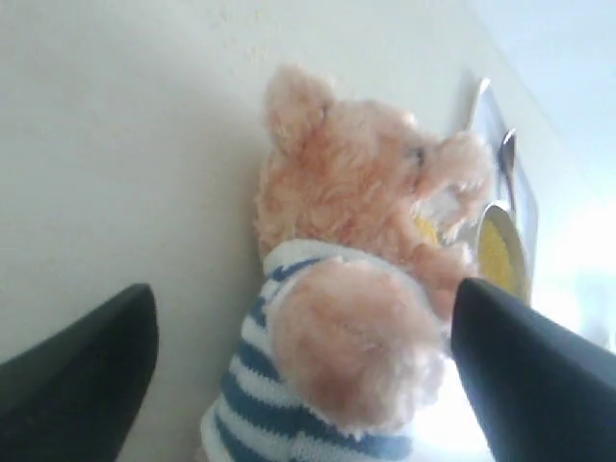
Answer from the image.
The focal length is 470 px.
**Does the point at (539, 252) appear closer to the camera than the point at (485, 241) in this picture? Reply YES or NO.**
NO

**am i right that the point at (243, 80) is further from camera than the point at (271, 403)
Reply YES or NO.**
YES

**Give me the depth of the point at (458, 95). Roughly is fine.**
56 cm

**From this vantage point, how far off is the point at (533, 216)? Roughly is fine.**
74 cm

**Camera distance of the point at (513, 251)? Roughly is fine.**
46 cm

